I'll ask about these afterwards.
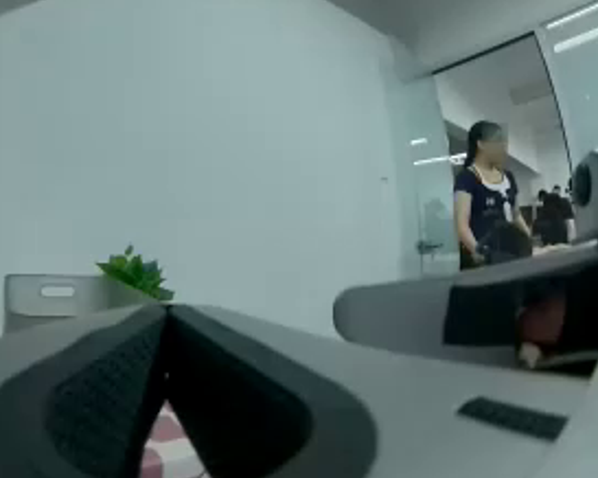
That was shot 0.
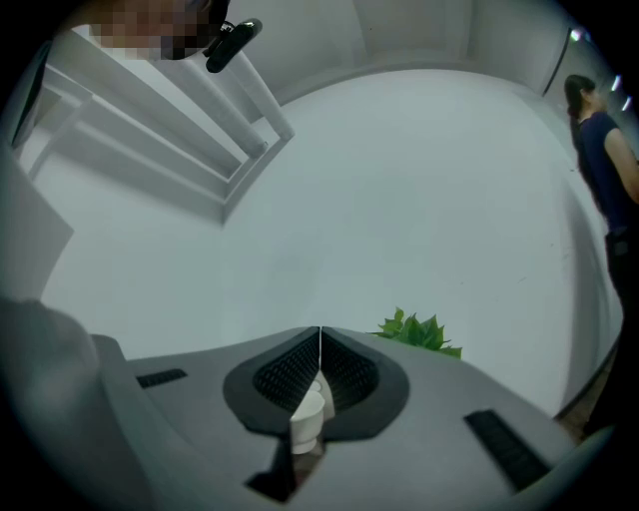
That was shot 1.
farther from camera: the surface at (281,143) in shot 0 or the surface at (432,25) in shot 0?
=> The surface at (432,25) in shot 0.
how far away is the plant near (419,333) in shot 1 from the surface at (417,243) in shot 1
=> 27 centimeters.
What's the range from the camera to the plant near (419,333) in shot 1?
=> 31 centimeters.
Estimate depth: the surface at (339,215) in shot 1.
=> 53 centimeters.
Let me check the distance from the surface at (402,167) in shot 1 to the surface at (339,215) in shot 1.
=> 31 centimeters.
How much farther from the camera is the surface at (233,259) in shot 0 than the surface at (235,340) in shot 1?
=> 67 centimeters.
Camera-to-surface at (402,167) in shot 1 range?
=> 49 centimeters.
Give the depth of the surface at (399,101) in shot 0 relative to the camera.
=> 228 centimeters.
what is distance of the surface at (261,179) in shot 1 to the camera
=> 71 centimeters.
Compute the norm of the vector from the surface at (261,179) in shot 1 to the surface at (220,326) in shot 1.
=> 76 centimeters.
